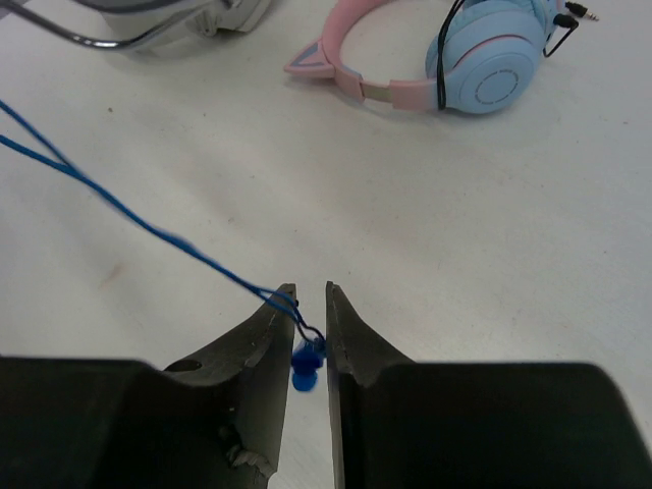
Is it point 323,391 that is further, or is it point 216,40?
point 216,40

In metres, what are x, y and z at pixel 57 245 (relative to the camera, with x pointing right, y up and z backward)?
(-0.240, 0.005, -0.352)

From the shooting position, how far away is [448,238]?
311 mm

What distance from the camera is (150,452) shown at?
3.7 cm

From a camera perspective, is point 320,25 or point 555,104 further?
point 320,25

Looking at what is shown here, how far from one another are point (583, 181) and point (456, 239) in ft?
0.378

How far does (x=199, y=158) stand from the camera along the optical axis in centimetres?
37.2

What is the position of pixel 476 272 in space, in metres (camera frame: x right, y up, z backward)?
(0.112, -0.017, -0.298)

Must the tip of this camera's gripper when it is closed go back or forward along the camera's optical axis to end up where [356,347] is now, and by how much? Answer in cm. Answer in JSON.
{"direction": "back", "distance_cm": 6.2}

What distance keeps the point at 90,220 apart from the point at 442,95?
0.325m

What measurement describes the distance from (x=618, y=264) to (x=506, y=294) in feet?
0.280

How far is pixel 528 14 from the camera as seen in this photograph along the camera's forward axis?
297mm

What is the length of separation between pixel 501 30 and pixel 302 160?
0.184 m

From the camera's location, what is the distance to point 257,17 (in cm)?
42.2

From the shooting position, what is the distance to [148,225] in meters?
0.348

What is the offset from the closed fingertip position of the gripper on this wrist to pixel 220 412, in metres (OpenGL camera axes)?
(-0.007, -0.003, 0.101)

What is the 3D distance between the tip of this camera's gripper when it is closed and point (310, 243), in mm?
176

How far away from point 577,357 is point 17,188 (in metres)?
0.502

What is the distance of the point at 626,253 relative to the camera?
0.291 metres

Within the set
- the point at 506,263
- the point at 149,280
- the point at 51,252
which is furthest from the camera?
the point at 51,252

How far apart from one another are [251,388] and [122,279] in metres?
0.308

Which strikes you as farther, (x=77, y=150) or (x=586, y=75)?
(x=77, y=150)

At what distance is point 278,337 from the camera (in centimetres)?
10.2

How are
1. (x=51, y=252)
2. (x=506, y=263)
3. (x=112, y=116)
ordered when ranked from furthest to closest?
(x=112, y=116)
(x=51, y=252)
(x=506, y=263)

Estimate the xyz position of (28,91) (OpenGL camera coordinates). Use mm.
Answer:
(-332, 177, -439)

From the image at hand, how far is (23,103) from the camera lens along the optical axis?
432 millimetres

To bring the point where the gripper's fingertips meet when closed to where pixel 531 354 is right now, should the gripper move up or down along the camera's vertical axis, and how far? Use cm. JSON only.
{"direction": "down", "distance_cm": 5.4}
